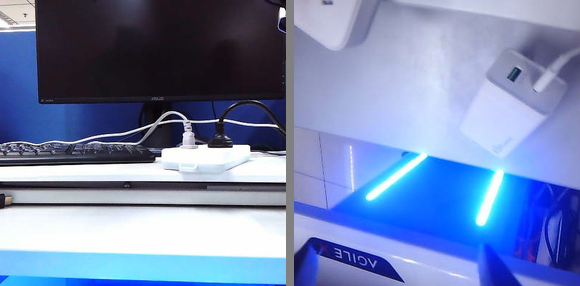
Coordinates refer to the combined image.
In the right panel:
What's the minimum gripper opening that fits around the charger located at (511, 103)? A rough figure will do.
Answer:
Around 41 millimetres
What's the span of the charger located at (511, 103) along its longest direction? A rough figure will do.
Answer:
Around 69 millimetres
